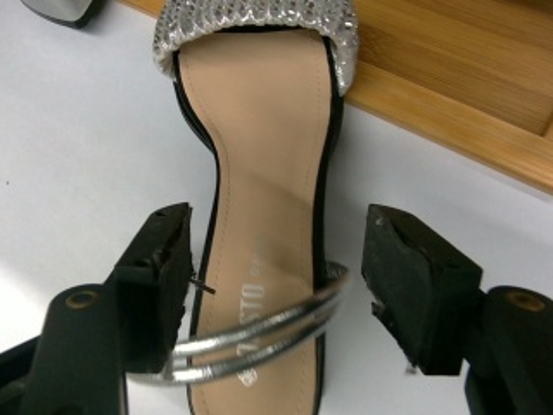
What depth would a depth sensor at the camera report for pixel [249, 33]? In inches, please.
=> 6.9 inches
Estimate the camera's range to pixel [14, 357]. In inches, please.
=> 2.4 inches
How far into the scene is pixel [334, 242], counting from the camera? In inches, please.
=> 7.7 inches
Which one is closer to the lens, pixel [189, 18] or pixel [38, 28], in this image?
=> Pixel [189, 18]
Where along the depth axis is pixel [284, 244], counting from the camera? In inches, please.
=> 6.3 inches
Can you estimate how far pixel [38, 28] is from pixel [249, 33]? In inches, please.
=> 6.1 inches
